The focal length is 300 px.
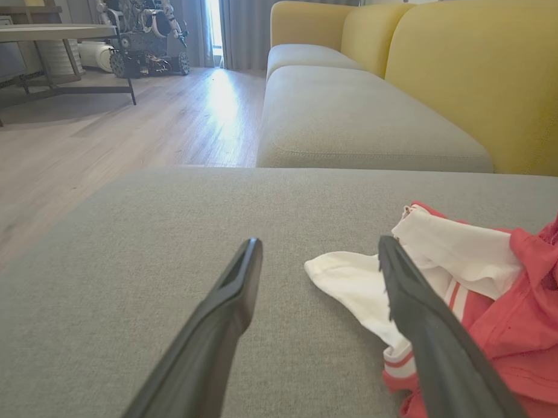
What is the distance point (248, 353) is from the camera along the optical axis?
0.210 metres

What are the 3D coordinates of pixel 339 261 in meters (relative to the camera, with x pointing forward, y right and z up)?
(0.256, 0.054, -0.046)

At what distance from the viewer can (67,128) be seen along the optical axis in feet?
5.695

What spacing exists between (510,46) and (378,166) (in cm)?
46.8

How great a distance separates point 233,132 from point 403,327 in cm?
175.5

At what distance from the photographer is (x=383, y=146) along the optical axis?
0.646 m

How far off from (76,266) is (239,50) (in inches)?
147.91

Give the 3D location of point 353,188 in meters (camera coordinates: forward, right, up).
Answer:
(0.405, 0.104, 0.029)

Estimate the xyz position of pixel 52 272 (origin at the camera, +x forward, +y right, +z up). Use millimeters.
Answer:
(295, -211, -60)

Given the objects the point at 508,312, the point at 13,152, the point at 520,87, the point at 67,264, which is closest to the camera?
the point at 508,312

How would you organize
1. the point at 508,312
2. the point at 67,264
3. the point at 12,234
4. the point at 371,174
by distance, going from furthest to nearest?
1. the point at 12,234
2. the point at 371,174
3. the point at 67,264
4. the point at 508,312

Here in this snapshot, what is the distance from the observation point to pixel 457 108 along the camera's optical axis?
0.860 metres

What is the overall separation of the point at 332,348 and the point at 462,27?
1.083m

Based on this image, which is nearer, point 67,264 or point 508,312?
point 508,312

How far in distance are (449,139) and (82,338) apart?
768 millimetres

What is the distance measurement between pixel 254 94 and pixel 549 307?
8.583ft

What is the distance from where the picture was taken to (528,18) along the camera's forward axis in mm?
618

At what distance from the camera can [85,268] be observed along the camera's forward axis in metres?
0.295

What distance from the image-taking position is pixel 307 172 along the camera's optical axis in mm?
465

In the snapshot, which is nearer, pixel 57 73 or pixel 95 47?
pixel 57 73

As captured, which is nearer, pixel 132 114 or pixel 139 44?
pixel 132 114

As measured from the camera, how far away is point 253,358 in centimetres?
20.7

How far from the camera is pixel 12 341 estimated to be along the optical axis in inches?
9.24
